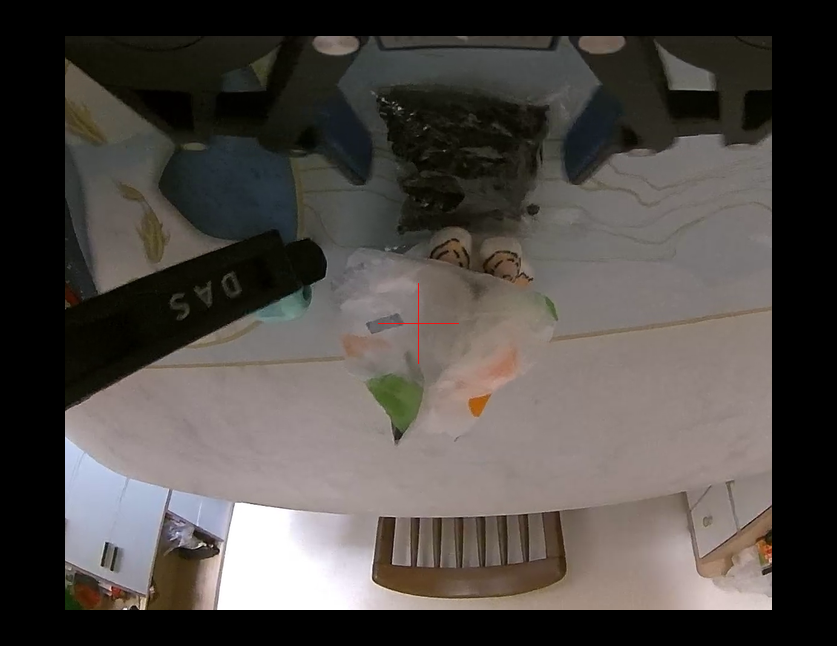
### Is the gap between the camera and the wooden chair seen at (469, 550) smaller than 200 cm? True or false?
true

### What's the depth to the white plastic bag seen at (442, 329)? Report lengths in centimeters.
14.1 cm

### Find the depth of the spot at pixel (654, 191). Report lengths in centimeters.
16.1 cm

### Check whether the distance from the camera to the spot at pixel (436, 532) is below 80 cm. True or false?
false

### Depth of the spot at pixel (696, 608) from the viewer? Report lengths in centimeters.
77.0 cm

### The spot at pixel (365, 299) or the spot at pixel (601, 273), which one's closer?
the spot at pixel (365, 299)

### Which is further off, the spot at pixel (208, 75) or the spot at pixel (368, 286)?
the spot at pixel (368, 286)

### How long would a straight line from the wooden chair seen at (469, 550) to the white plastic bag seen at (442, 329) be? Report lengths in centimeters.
103.8 cm

